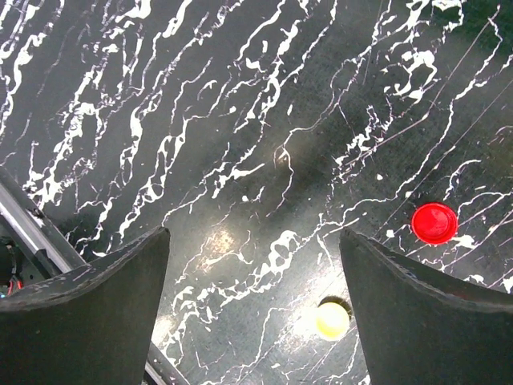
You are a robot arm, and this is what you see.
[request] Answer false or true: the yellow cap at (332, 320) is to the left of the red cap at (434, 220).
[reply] true
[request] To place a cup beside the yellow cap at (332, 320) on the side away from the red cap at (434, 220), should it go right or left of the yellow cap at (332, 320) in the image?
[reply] left
